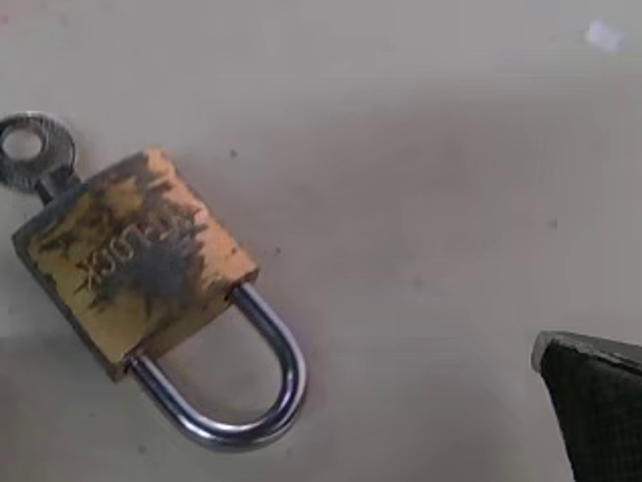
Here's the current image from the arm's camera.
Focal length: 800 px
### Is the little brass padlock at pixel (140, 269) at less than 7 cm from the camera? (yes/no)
no

